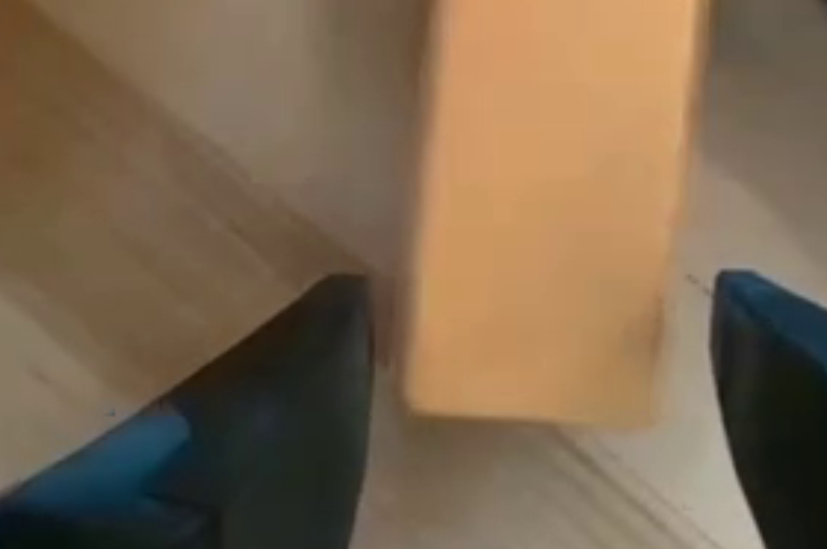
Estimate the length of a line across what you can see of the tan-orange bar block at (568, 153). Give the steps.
Actual size ≈ 2.8 cm
Endpoints: (426, 139), (685, 166)
Apparent size = √((685 - 426)² + (166 - 139)²) = 260 px
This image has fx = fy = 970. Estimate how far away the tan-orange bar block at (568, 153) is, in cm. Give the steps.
Depth = focal length × actual size / apparent size = 970 × 2.8 / 260 = 10.4 cm
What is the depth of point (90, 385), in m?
0.119
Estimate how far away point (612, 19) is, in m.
0.104
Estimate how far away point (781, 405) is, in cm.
8.7
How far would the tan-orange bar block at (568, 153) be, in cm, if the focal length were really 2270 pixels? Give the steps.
Depth = focal length × actual size / apparent size = 2270 × 2.8 / 260 = 24.4 cm
